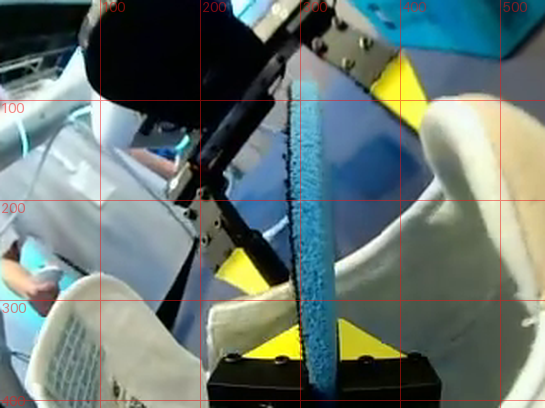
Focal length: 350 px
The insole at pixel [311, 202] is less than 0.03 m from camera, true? No.
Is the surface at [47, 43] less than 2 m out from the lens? No.
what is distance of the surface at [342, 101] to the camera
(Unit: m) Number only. 0.602
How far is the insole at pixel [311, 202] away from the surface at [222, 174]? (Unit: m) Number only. 0.130
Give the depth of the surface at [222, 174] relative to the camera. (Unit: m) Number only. 0.193
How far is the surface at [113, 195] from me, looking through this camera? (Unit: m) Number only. 0.857
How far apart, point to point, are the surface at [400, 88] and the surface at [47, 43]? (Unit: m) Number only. 7.443
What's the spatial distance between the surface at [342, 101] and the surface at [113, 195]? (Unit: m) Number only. 0.628
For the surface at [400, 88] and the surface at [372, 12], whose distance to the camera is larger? surface at [372, 12]
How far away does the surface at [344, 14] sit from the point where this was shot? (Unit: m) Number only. 1.713
